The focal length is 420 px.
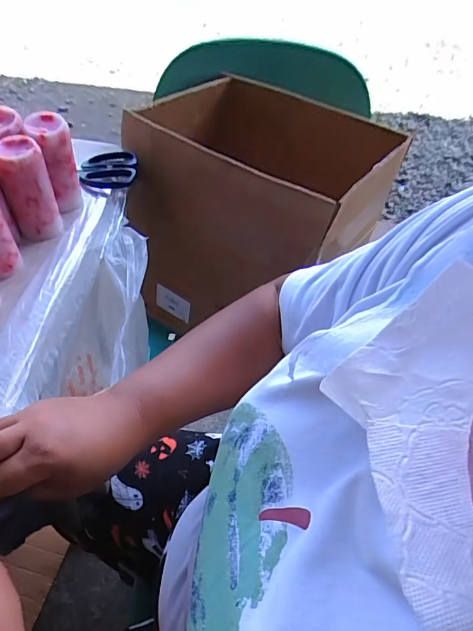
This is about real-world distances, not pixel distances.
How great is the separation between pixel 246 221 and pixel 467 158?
78.23 inches

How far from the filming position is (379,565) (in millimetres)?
170

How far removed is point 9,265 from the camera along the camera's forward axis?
48.2 centimetres

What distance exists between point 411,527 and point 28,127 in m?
0.572

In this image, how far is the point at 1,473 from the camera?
0.766ft

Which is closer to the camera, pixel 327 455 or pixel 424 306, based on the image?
pixel 424 306

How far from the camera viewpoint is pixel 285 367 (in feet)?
0.954

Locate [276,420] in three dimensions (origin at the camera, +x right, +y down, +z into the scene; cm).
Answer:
(2.4, 6.8, 26.1)

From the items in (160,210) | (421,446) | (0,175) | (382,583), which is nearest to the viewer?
(421,446)

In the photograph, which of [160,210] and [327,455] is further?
[160,210]

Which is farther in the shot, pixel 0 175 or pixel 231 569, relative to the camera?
pixel 0 175

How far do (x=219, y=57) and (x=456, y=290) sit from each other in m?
0.735

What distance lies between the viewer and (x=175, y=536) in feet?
1.240

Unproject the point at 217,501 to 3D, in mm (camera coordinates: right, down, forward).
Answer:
(-12, 119, 251)

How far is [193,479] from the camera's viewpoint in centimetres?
45.0

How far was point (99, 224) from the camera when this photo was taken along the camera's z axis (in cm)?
57.4

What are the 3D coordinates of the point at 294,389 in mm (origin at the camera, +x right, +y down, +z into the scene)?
(35, 48, 265)

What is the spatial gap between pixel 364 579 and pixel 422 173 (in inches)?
88.78

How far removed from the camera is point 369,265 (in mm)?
309

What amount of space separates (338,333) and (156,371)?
0.160m

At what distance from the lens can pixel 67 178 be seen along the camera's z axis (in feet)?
1.807

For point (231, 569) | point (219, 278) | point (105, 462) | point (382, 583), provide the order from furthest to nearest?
point (219, 278)
point (105, 462)
point (231, 569)
point (382, 583)

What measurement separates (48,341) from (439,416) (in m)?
0.404
